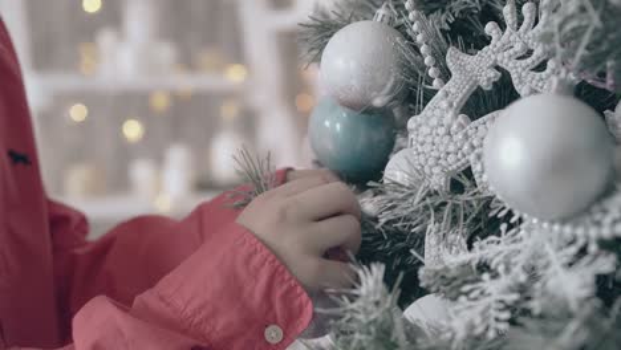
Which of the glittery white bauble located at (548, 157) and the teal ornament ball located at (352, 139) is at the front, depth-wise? glittery white bauble
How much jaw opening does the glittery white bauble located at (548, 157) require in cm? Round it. 7
